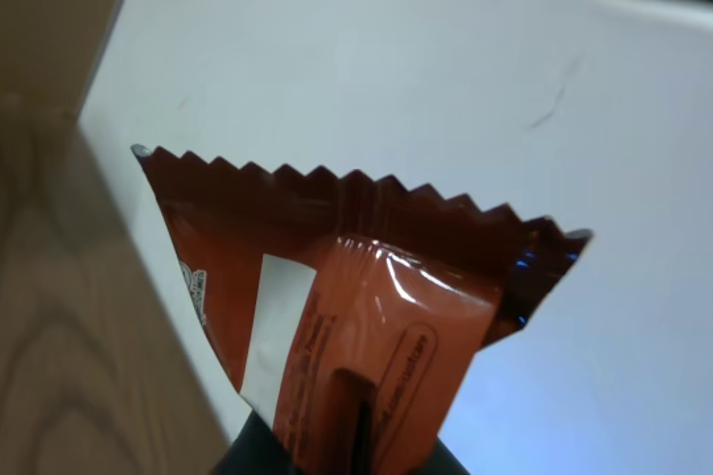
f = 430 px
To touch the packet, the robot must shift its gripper 0.6 cm right, 3.4 cm up and 0.9 cm back.
